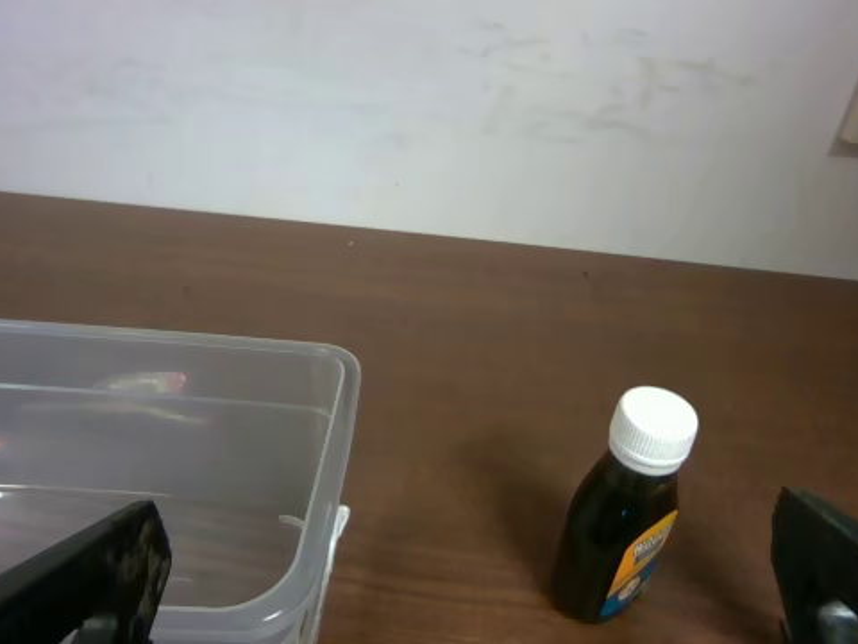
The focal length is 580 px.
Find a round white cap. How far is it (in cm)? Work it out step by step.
Pixel: (655, 417)
Edges: (639, 472), (666, 390)
Size in the image = √((666 - 639)² + (472 - 390)²) = 86 px
Actual size ≈ 3.3 cm
Depth = focal length × actual size / size in the image = 580 × 3.3 / 86 = 22.3 cm
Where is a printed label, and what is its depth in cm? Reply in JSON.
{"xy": [639, 560], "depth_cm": 24.1}
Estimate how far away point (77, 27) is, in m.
0.545
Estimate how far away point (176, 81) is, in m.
0.564
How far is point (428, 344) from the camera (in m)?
0.445
